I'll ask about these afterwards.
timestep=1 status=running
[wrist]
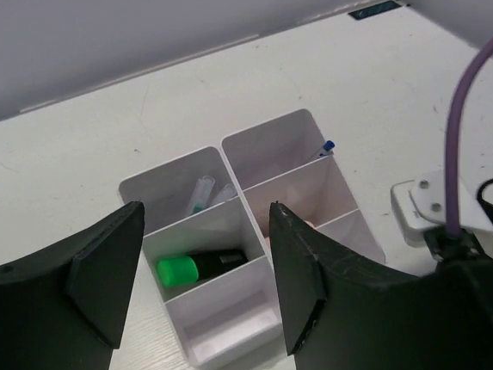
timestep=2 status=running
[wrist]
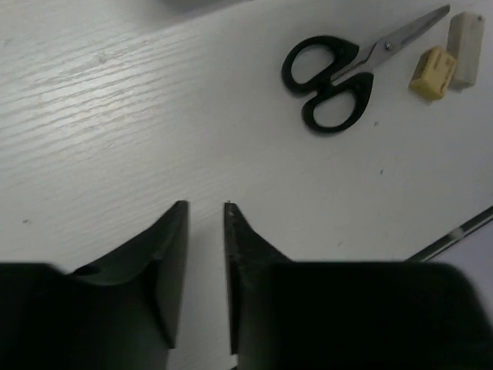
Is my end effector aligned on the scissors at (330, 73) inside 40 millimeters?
No
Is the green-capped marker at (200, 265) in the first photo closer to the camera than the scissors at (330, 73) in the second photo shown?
No
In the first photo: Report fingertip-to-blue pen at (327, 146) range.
192 millimeters
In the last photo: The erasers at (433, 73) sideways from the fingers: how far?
Right 158 millimeters
